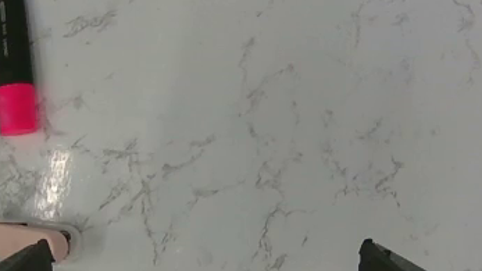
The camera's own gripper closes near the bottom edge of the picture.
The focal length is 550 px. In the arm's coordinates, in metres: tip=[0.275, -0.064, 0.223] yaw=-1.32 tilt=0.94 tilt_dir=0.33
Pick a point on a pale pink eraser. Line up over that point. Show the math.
Pale pink eraser: pixel (0, 239)
Going straight down, the gripper lands at: (238, 237)
Offset right in the picture ≈ -0.149 m
Offset up in the picture ≈ 0.000 m
Picture right, in the arm's axes = (cos(yaw), sin(yaw)) = (cos(-1.32), sin(-1.32)) = (0.248, -0.969)
Picture up, in the arm's axes = (-sin(yaw), cos(yaw)) = (0.969, 0.248)
Move = offset right × picture right + offset up × picture up = -0.149 × (0.248, -0.969) + 0.000 × (0.969, 0.248) = (-0.037, 0.144) m
Target = tip + move = (0.275, -0.064) + (-0.037, 0.144) = (0.238, 0.080) m
Distance to move = √((-0.037)² + 0.144²) = 0.149 m
Already lined up (within 0.02 m)? 0.149 ≥ 0.02, so no
